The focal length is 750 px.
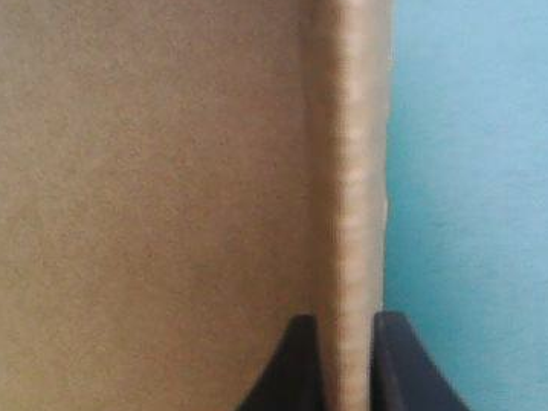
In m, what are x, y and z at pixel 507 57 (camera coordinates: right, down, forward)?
(0.095, -0.060, 0.300)

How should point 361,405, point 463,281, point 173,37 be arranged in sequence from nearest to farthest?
point 361,405 → point 173,37 → point 463,281

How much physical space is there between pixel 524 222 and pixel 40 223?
18.8 centimetres

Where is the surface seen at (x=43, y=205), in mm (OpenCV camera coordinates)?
(-57, 0, 193)

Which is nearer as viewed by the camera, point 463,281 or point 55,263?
point 55,263

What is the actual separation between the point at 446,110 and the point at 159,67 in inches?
6.28

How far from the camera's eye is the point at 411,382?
3.72 inches

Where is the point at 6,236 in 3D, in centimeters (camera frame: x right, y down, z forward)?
(-6.7, 0.7, 19.8)

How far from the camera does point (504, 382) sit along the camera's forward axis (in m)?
0.29

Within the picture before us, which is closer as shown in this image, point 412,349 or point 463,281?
point 412,349

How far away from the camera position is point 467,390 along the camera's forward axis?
0.974 ft

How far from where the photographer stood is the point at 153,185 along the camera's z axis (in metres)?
0.19

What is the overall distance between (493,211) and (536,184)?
0.02m

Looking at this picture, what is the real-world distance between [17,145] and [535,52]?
20.6 centimetres

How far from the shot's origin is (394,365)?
9.9 centimetres

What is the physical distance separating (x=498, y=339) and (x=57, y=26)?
8.09 inches

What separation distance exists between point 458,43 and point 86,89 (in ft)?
0.58

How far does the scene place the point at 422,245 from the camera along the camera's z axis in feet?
0.99

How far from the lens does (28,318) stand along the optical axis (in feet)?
0.68

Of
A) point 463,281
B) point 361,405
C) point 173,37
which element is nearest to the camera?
point 361,405

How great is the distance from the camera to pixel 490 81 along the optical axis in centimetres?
30.0

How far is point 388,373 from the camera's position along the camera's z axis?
0.10 metres

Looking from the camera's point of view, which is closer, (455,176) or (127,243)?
(127,243)
